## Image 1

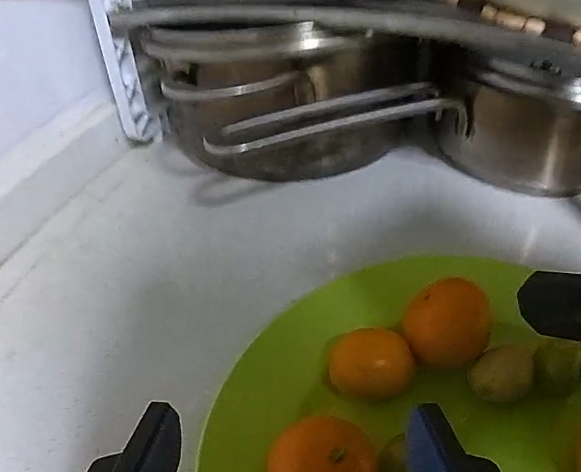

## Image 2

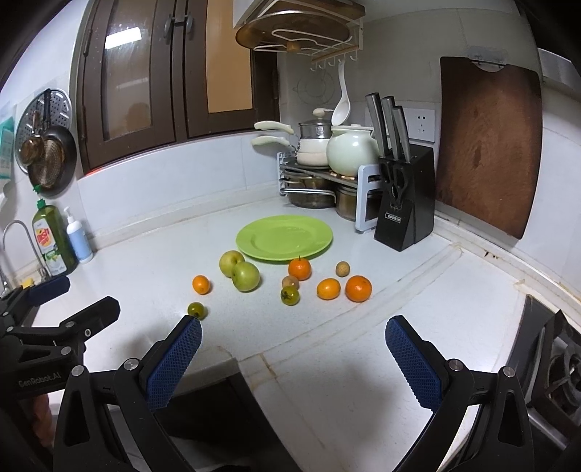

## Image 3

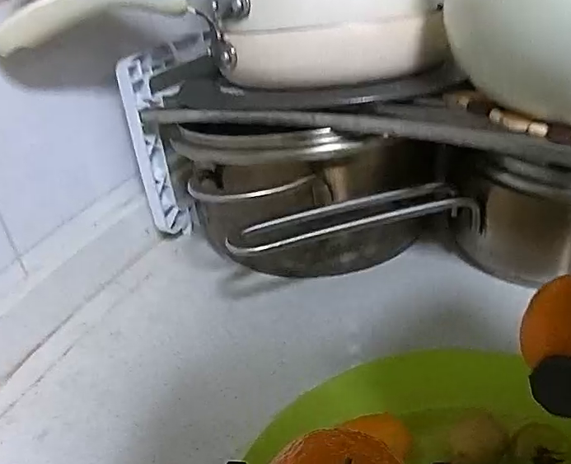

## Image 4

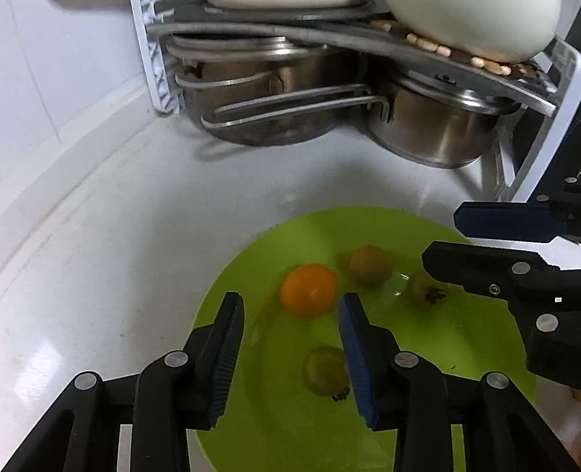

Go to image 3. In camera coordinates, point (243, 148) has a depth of 315 mm.
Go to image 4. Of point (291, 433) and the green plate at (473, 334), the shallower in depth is point (291, 433).
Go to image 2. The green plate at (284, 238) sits 527 mm from the camera.
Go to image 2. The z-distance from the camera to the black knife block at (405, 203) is 422 mm.
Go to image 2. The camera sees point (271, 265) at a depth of 441 mm.
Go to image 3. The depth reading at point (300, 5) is 297 mm.
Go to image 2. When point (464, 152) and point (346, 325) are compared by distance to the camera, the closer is point (346, 325).
